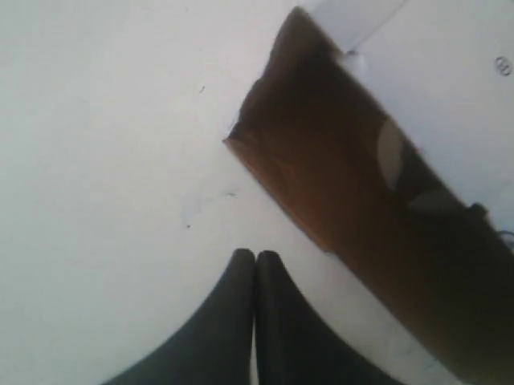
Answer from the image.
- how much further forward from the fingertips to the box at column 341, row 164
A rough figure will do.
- 156 millimetres.
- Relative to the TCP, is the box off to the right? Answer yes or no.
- Yes.
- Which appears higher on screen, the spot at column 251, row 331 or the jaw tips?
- The jaw tips.
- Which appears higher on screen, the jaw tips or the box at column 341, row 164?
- The box at column 341, row 164.
